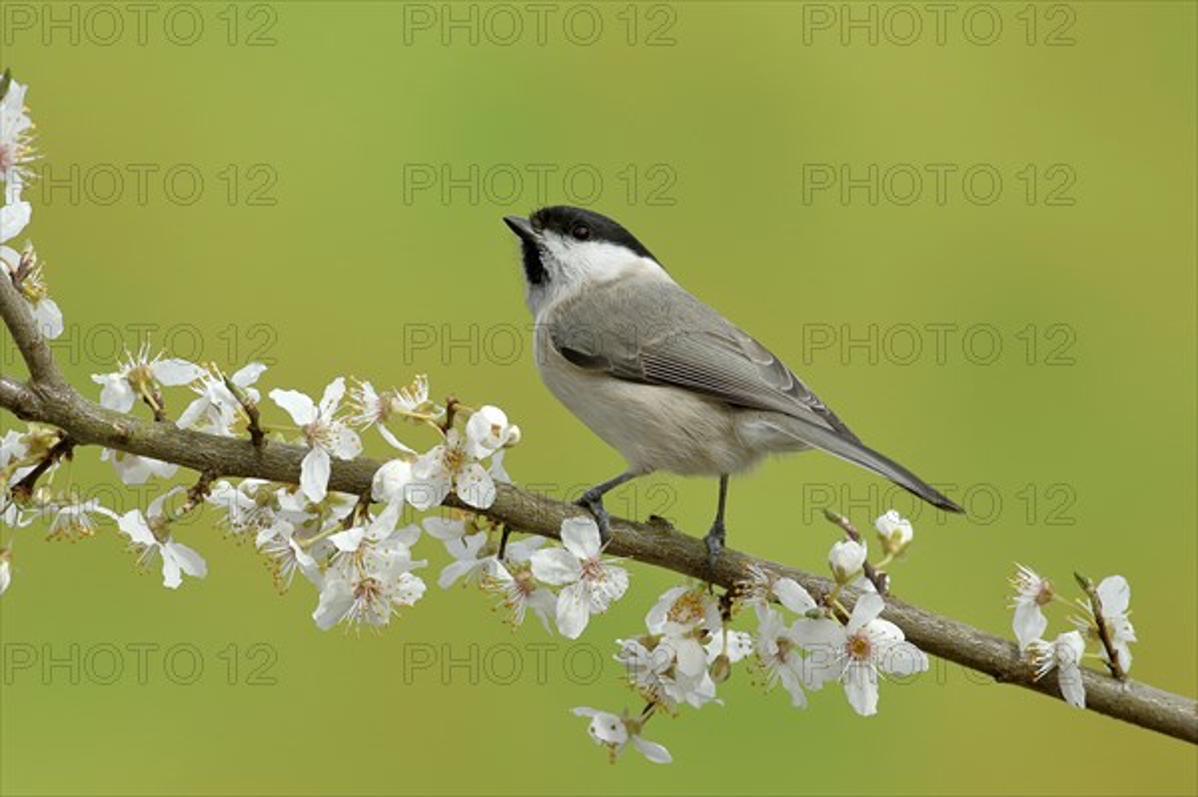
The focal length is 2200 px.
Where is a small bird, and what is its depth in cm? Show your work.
Pixel: (667, 366)
Endpoints: (504, 218), (959, 510)
Size in the image = √((959 − 504)² + (510 − 218)²) = 541 px
Actual size ≈ 12.9 cm
Depth = focal length × actual size ÷ size in the image = 2200 × 12.9 ÷ 541 = 52.5 cm
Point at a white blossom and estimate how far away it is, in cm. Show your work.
Pixel: (859, 652)
Endpoints: (795, 638), (927, 666)
Size in the image = √((927 − 795)² + (666 − 638)²) = 135 px
Actual size ≈ 2.5 cm
Depth = focal length × actual size ÷ size in the image = 2200 × 2.5 ÷ 135 = 40.7 cm
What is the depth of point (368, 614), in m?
0.42
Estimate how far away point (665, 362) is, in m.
0.52
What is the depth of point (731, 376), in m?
0.51
